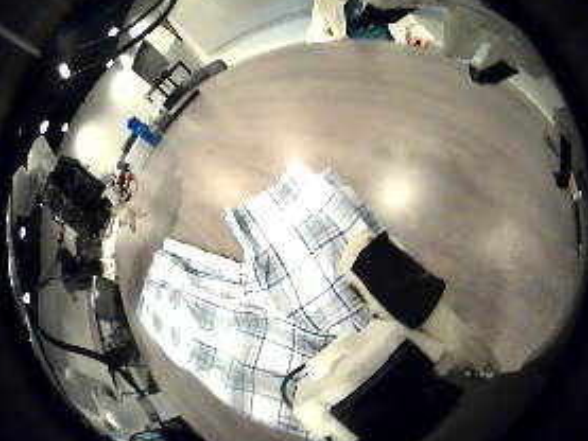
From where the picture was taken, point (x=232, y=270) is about 7.2 in away.
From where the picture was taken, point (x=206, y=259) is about 8.2 in away.
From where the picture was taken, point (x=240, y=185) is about 9.5 in away.
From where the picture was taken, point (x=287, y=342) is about 4.8 in away.
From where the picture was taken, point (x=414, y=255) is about 4.9 in away.
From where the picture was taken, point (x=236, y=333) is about 5.5 in away.
